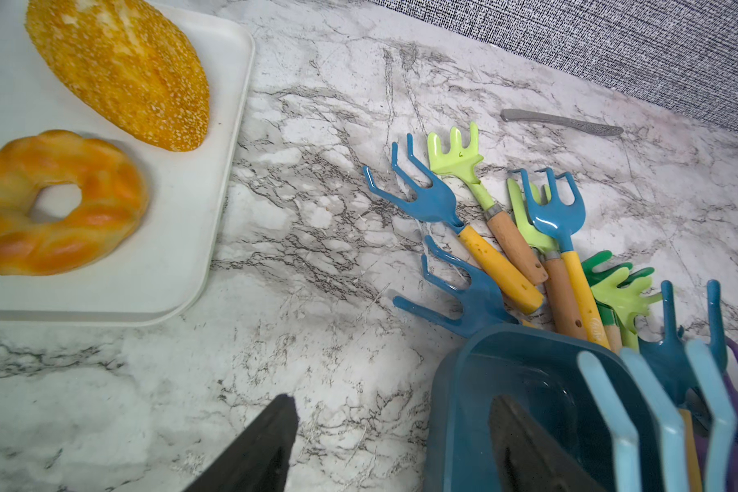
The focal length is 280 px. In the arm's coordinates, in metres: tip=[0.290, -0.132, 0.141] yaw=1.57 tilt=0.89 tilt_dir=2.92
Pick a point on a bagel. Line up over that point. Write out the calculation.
Bagel: at (61, 151)
Going straight down, the gripper lands at: (344, 387)
Error right in the picture ≈ -0.214 m
Error up in the picture ≈ 0.150 m
Picture right, in the arm's axes = (cos(yaw), sin(yaw)) = (cos(1.57), sin(1.57)) = (0.001, 1.000)
Picture up, in the arm's axes = (-sin(yaw), cos(yaw)) = (-1.000, 0.001)
Move = error right * picture right + error up * picture up = -0.214 * (0.001, 1.000) + 0.150 * (-1.000, 0.001) = (-0.150, -0.214) m
New position = tip + move = (0.290, -0.132) + (-0.150, -0.214) = (0.140, -0.346) m
Distance to move = sqrt((-0.150)^2 + (-0.214)^2) = 0.261 m
Lined up already (within 0.02 m)? 0.261 >= 0.02, so no
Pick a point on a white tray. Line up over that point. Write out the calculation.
White tray: at (146, 282)
Going straight down, the gripper lands at: (344, 387)
Error right in the picture ≈ -0.151 m
Error up in the picture ≈ 0.069 m
Picture right, in the arm's axes = (cos(yaw), sin(yaw)) = (cos(1.57), sin(1.57)) = (0.001, 1.000)
Picture up, in the arm's axes = (-sin(yaw), cos(yaw)) = (-1.000, 0.001)
Move = error right * picture right + error up * picture up = -0.151 * (0.001, 1.000) + 0.069 * (-1.000, 0.001) = (-0.069, -0.151) m
New position = tip + move = (0.290, -0.132) + (-0.069, -0.151) = (0.221, -0.283) m
Distance to move = sqrt((-0.069)^2 + (-0.151)^2) = 0.166 m
Lined up already (within 0.02 m)? 0.166 >= 0.02, so no
